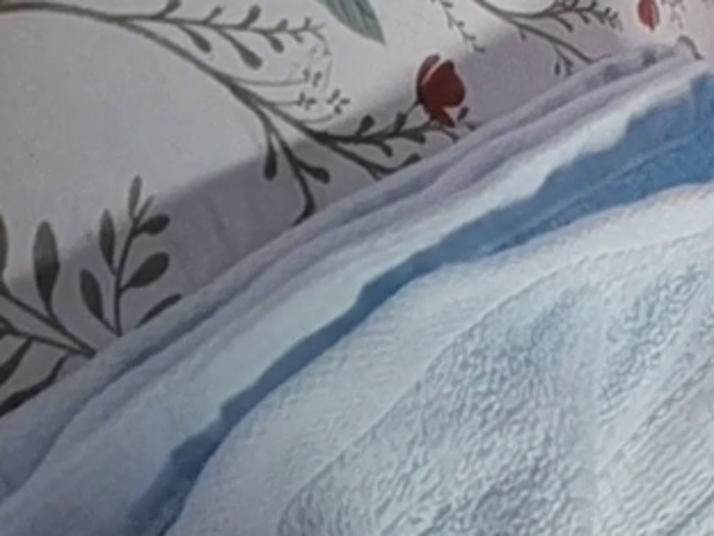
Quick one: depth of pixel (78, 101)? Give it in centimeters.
Approx. 9.4 cm.

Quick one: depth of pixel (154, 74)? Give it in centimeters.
Approx. 10.0 cm.

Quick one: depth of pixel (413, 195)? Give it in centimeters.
Approx. 11.5 cm.

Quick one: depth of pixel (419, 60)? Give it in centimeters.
Approx. 12.9 cm.

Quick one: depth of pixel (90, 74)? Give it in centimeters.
Approx. 9.5 cm.

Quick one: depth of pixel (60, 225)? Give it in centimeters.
Approx. 9.3 cm.

